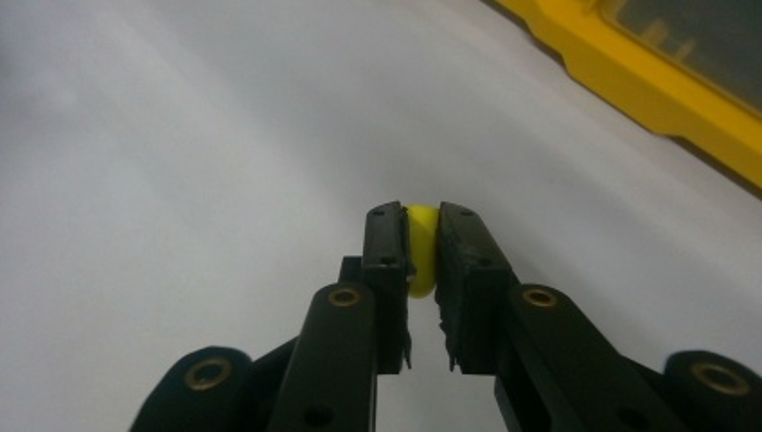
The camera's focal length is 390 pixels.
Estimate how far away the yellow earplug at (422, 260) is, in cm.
10.3
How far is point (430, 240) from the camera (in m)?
0.10
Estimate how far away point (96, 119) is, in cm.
19.4
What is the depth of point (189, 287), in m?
0.17
